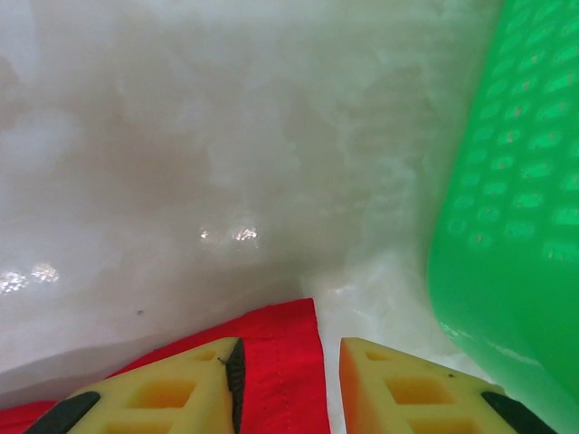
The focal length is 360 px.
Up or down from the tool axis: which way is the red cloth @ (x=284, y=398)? down
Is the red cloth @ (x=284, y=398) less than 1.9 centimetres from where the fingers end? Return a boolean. false
